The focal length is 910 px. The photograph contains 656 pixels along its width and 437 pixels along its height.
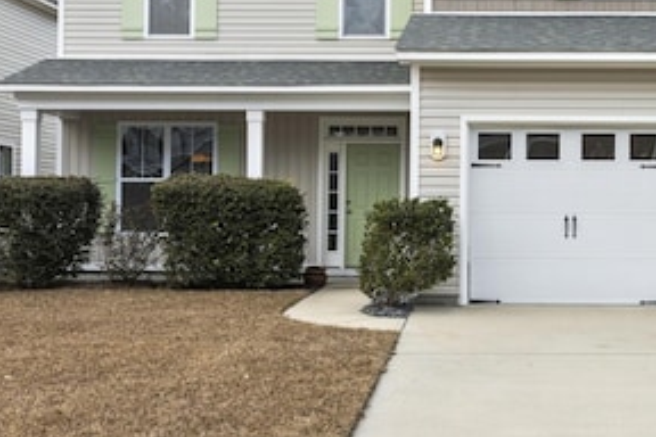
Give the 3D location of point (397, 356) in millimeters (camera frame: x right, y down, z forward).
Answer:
(644, 1246, 8325)

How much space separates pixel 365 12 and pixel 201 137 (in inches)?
130

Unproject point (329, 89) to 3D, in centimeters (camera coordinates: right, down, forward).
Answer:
(3, -183, 1292)

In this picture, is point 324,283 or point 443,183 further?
point 324,283

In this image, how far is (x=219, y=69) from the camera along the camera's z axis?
13952 mm

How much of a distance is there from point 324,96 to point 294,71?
815 millimetres

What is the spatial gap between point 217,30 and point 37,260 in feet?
14.3

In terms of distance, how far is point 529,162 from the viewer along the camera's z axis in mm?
11182

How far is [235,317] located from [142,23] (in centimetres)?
635

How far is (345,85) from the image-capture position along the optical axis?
1293 cm

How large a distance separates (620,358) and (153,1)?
9.81m

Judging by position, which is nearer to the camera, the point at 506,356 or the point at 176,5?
the point at 506,356

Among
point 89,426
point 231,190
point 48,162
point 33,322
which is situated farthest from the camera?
point 48,162

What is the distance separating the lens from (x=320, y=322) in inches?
392

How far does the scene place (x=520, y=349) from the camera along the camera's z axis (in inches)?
335

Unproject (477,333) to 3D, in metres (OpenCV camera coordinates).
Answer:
(1.54, 1.19, 9.33)

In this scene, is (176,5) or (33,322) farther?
(176,5)

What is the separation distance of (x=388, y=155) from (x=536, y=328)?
18.2 ft

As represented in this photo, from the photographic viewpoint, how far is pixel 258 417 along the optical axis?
616 cm

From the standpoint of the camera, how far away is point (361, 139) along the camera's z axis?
14.5 meters

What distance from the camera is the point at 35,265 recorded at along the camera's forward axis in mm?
13351

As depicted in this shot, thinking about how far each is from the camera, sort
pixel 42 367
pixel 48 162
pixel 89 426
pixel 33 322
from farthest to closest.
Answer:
pixel 48 162 → pixel 33 322 → pixel 42 367 → pixel 89 426

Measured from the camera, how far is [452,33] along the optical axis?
11297 mm
